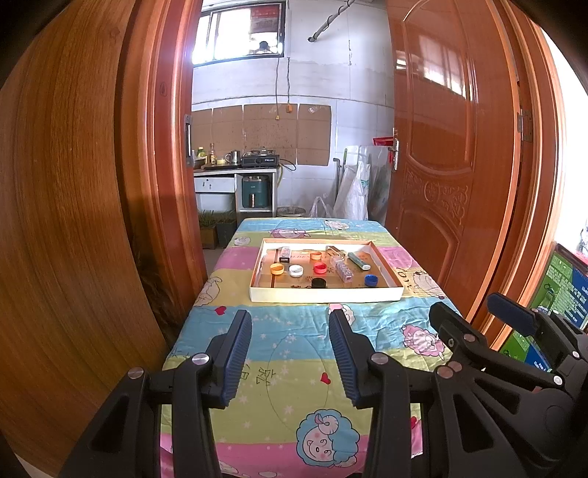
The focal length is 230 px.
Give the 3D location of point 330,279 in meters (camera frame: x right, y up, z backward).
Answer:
(0.084, -0.048, -0.482)

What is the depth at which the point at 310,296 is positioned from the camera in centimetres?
40.9

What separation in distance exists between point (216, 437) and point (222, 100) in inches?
100.93

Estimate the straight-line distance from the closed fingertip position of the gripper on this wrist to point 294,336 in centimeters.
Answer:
23.1

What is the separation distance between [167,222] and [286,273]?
0.272 metres

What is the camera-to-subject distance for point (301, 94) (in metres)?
1.856

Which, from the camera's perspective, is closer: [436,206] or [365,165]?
[436,206]

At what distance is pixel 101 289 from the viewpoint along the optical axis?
179 millimetres

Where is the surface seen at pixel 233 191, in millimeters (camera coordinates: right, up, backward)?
(-501, 567, -1831)

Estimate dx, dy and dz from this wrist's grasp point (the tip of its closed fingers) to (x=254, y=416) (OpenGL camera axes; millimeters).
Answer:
(-45, -154, -88)

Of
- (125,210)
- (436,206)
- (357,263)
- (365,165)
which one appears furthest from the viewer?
(365,165)

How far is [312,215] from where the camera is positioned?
5.111ft

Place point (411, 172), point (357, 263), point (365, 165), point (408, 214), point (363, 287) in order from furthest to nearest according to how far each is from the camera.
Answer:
point (365, 165)
point (408, 214)
point (411, 172)
point (357, 263)
point (363, 287)

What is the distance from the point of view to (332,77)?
1756 mm

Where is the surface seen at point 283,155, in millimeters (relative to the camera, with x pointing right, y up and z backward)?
(-84, 1034, -2139)

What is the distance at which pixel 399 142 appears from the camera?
1.020 meters

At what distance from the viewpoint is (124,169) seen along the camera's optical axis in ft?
0.821

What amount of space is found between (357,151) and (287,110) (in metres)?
0.838

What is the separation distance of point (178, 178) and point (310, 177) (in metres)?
2.060

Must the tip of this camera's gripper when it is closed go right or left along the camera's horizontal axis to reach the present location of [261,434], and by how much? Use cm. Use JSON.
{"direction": "left", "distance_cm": 3.5}

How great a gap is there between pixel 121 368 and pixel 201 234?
1941 millimetres

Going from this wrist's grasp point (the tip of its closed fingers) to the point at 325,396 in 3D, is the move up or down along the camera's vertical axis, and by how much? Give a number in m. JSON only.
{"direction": "down", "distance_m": 0.143}

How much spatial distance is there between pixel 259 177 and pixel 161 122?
5.587 ft

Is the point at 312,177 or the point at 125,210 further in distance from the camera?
the point at 312,177

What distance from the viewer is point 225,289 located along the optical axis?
0.443 metres

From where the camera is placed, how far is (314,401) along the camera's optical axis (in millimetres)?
241
